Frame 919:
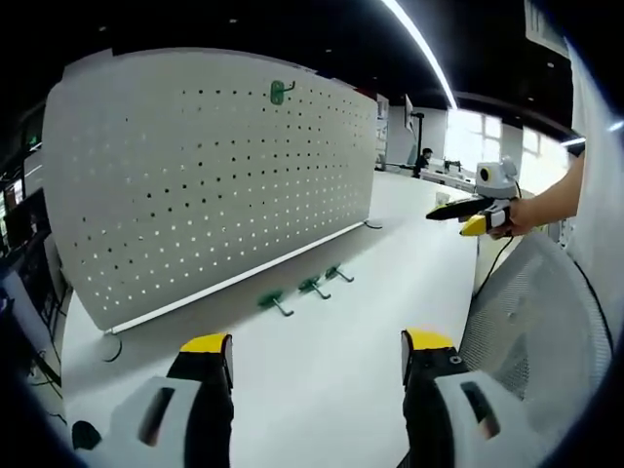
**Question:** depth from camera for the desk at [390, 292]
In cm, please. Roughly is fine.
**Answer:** 33 centimeters

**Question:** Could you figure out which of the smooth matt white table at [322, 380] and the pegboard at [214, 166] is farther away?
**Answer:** The pegboard

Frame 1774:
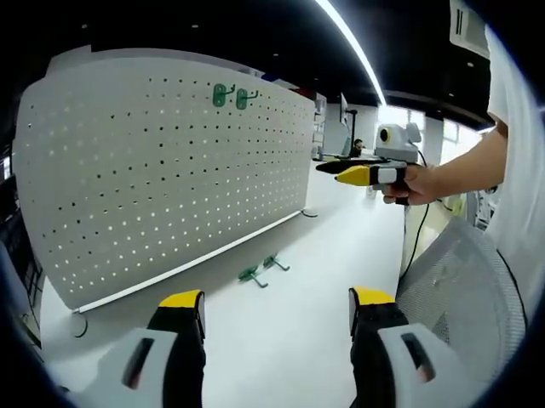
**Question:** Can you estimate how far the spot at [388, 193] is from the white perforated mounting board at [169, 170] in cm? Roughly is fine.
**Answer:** 38 centimeters

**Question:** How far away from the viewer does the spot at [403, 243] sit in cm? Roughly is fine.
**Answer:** 44 centimeters

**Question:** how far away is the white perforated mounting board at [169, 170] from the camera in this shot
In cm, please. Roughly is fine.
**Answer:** 24 centimeters

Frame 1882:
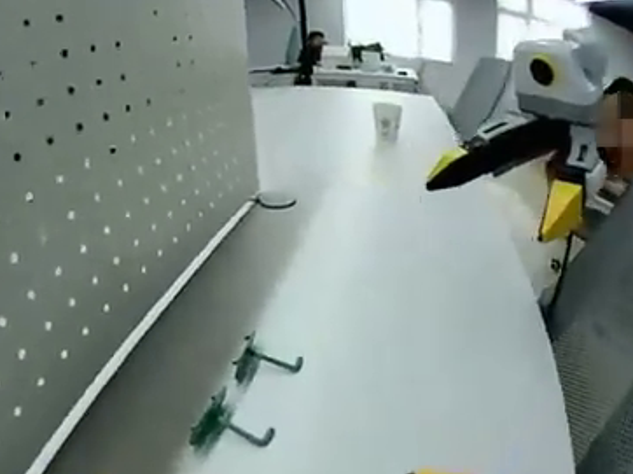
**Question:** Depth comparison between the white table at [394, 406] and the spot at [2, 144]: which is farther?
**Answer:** The white table at [394, 406]

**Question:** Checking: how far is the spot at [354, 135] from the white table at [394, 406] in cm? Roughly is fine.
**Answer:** 73 centimeters

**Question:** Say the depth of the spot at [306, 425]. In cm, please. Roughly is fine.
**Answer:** 21 centimeters

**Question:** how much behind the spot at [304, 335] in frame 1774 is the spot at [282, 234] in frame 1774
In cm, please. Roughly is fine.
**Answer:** 26 centimeters

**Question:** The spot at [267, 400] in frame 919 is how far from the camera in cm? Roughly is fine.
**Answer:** 16 centimeters

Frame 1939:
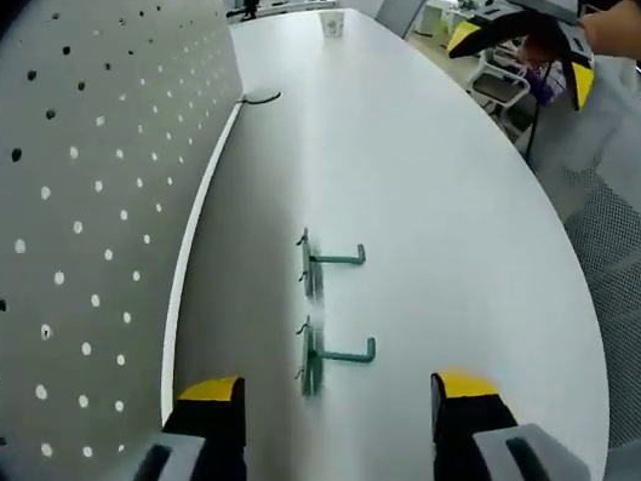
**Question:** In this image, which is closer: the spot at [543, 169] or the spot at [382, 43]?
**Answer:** The spot at [543, 169]

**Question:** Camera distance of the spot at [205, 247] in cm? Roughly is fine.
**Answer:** 19 centimeters

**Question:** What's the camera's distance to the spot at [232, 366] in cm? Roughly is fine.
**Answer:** 14 centimeters

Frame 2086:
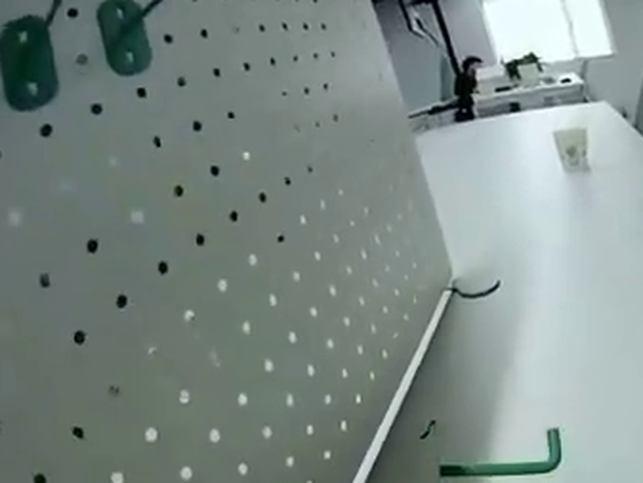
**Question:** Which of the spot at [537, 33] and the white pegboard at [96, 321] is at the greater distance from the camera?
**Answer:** The spot at [537, 33]

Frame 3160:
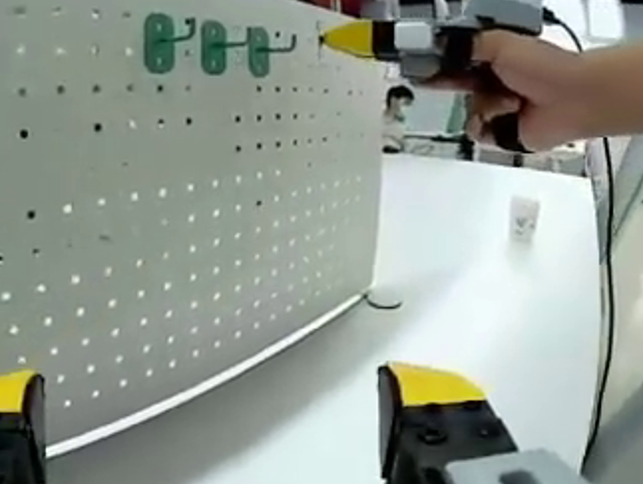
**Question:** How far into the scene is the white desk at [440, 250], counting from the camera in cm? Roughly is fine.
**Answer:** 81 centimeters

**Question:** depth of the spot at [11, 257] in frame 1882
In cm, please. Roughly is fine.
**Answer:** 15 centimeters

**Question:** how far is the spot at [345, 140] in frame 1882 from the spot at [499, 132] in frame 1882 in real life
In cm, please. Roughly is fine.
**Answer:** 55 centimeters

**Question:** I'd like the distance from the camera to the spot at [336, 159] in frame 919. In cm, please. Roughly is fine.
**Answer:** 43 centimeters

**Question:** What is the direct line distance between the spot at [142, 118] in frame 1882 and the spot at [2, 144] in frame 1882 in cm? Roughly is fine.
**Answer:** 13 centimeters

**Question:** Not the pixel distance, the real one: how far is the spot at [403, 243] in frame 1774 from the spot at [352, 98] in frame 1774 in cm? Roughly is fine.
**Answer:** 567 centimeters

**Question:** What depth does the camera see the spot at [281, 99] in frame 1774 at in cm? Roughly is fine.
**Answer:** 38 centimeters

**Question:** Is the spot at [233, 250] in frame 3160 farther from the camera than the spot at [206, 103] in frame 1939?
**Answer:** Yes

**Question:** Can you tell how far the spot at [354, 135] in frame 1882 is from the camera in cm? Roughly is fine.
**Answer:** 86 centimeters

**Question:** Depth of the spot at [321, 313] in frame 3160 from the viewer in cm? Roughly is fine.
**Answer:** 53 centimeters

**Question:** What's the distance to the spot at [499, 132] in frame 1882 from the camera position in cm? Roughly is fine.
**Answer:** 28 centimeters

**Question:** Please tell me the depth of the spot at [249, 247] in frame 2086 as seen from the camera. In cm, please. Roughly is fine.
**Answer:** 22 centimeters

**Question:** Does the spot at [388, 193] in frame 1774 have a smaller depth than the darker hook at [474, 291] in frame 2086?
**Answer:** Yes

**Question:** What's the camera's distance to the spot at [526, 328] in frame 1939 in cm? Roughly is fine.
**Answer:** 13 centimeters

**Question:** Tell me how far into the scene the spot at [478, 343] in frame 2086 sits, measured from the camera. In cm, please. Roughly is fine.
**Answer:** 35 centimeters

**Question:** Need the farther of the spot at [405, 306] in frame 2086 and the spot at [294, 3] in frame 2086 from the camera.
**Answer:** The spot at [405, 306] in frame 2086

